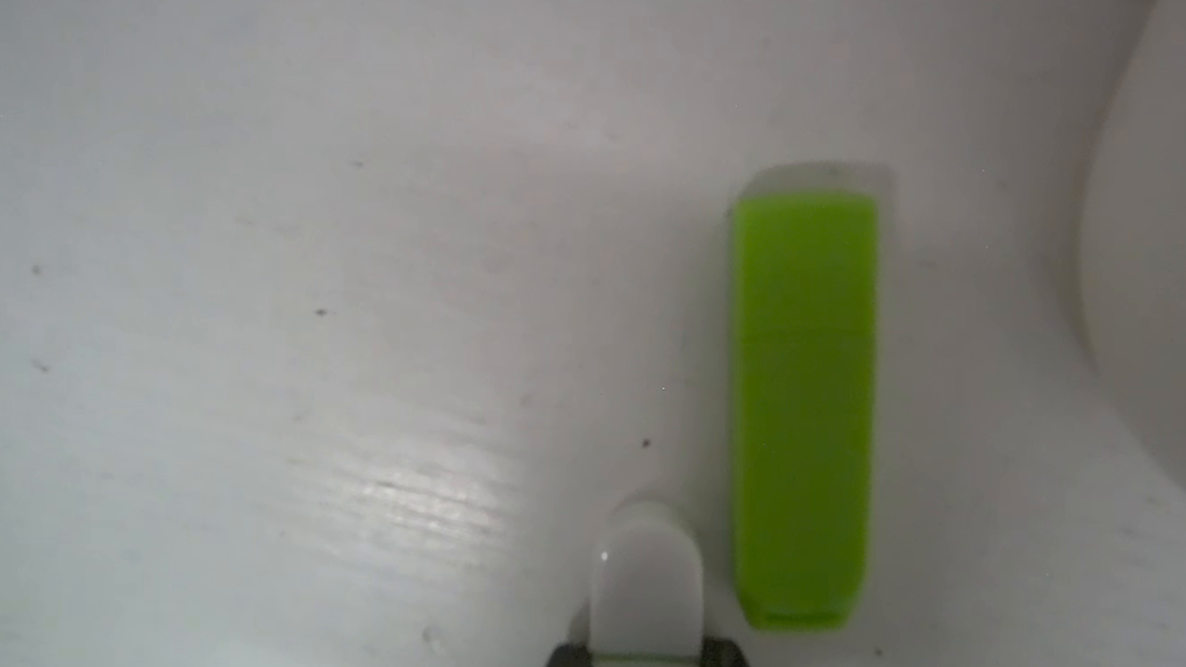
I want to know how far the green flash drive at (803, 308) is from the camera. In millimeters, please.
75 mm

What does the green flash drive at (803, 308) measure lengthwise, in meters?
0.057 m

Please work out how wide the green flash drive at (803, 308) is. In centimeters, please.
1.8 cm

